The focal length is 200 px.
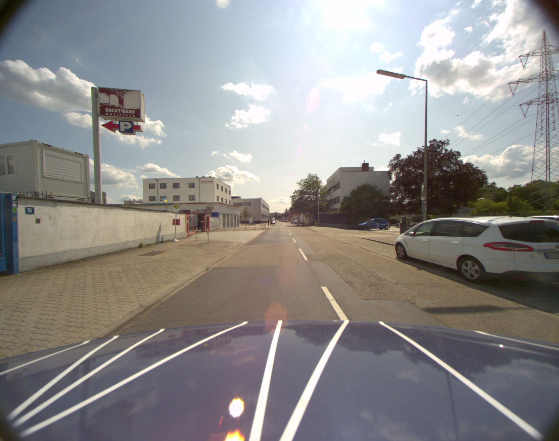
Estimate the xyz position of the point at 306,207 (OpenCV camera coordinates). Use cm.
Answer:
(673, -383, 5050)

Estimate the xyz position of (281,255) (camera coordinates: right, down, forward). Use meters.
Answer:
(0.02, 1.52, 9.14)

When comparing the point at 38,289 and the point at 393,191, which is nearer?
the point at 38,289

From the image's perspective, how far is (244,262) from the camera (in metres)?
8.10

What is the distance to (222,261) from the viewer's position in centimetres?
849

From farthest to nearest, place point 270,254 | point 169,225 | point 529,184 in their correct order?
point 529,184, point 169,225, point 270,254

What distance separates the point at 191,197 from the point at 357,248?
179 feet

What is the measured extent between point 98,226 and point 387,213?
159 ft

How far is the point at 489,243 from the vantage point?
4396mm

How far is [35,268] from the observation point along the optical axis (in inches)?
212

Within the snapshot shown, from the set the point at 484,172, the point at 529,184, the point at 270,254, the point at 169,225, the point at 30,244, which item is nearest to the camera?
the point at 30,244

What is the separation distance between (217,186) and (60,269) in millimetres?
53432

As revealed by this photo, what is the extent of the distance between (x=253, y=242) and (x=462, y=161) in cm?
3509

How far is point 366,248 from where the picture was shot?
11.3 m

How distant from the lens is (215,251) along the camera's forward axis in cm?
1045

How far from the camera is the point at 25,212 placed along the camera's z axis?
5.24 metres

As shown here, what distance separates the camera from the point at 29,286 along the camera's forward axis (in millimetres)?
4650

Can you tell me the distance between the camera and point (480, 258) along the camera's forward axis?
4520 millimetres

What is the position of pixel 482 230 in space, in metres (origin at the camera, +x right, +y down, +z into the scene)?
(4.82, 0.18, 4.69)

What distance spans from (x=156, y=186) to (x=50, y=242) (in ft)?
193

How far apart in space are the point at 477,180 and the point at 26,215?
42906 millimetres

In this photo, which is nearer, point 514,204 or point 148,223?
point 148,223

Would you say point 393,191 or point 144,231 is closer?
point 144,231
